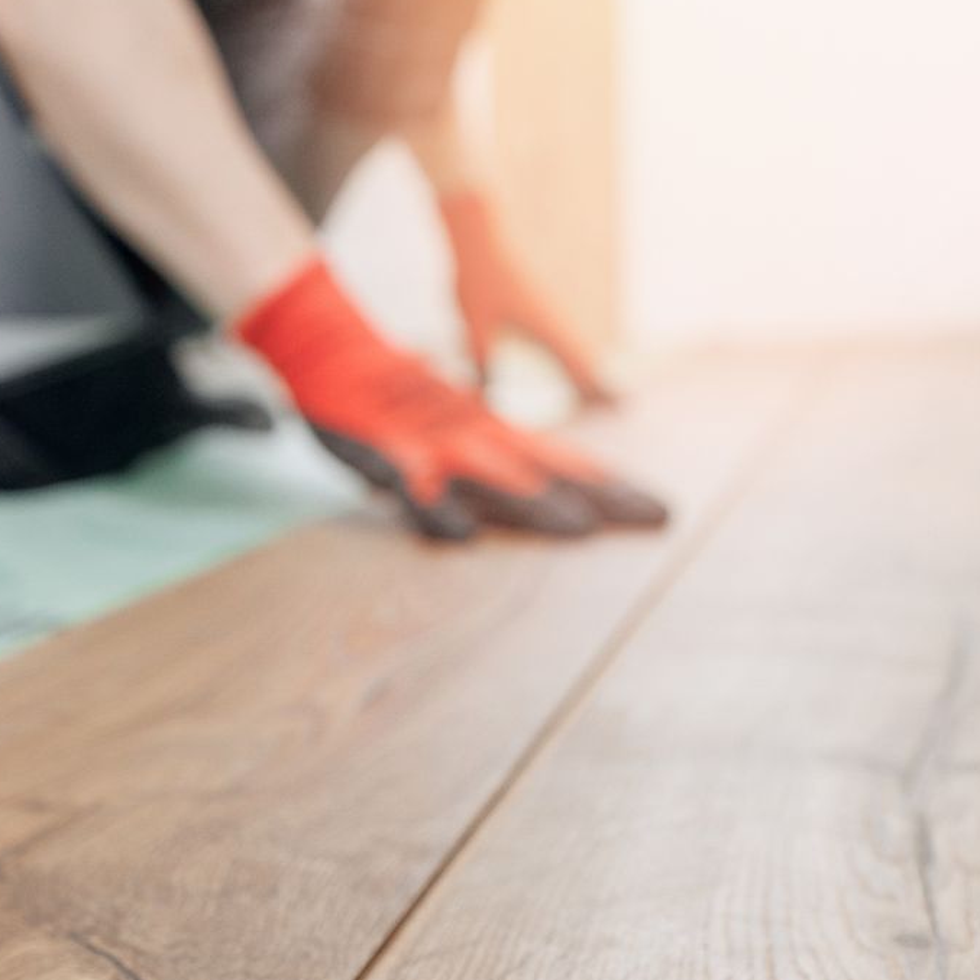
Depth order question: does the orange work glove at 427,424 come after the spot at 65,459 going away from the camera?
No.
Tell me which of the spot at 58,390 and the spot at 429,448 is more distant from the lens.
It would be the spot at 58,390.
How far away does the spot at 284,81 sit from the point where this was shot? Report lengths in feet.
Maybe 4.6 ft.
